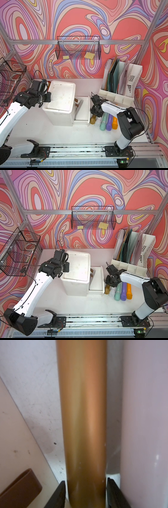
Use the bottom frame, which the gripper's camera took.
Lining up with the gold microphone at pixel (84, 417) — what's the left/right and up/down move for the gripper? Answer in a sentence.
Shift it 0.1 inches left and 2.6 inches up.
